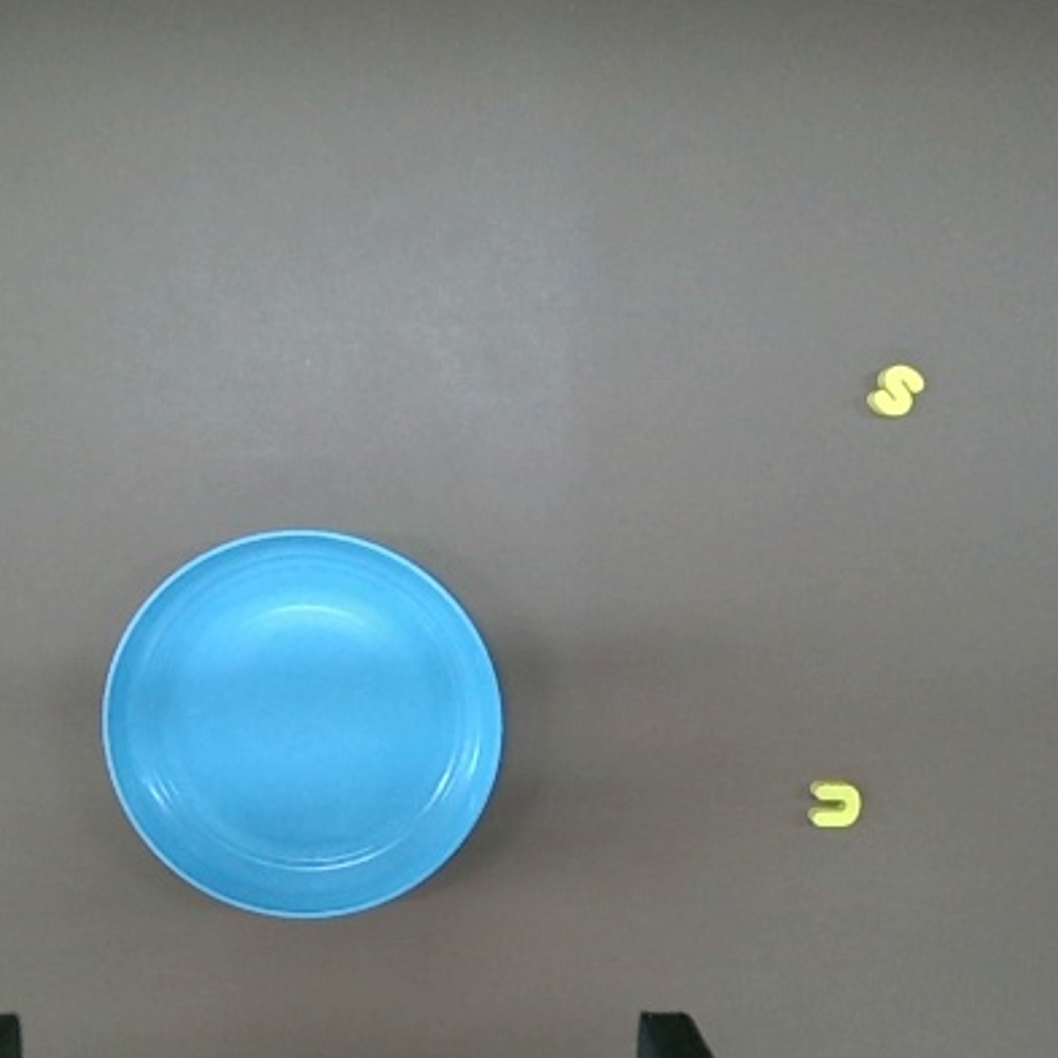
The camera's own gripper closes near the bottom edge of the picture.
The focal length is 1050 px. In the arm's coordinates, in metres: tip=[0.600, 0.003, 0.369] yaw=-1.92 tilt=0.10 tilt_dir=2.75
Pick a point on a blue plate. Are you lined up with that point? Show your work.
Blue plate: at (302, 712)
Where the gripper would land: (381, 630)
Error right in the picture ≈ -0.042 m
Error up in the picture ≈ -0.042 m
Picture right, in the arm's axes = (cos(yaw), sin(yaw)) = (cos(-1.92), sin(-1.92)) = (-0.342, -0.940)
Picture up, in the arm's axes = (-sin(yaw), cos(yaw)) = (0.940, -0.342)
Move = error right × picture right + error up × picture up = -0.042 × (-0.342, -0.940) + (-0.042) × (0.940, -0.342) = (-0.025, 0.054) m
Target = tip + move = (0.600, 0.003) + (-0.025, 0.054) = (0.575, 0.057) m
Distance to move = √((-0.025)² + 0.054²) = 0.060 m
Lined up (within 0.02 m)? 0.060 ≥ 0.02, so no
